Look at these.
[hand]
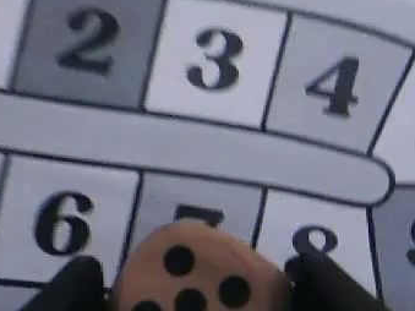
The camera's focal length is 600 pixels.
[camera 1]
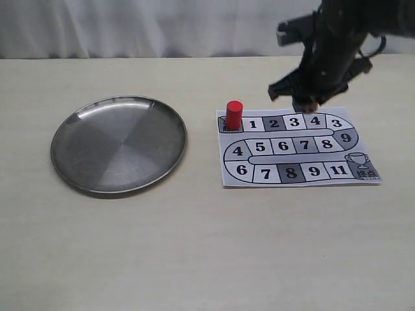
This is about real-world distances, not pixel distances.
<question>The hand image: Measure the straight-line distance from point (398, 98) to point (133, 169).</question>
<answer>Around 0.103 m</answer>
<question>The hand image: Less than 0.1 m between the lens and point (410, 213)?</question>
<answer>No</answer>
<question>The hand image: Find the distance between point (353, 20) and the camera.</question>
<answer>Around 0.231 m</answer>
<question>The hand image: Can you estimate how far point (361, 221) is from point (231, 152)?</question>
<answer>Around 0.056 m</answer>
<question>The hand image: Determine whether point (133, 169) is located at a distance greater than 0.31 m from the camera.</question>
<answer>No</answer>
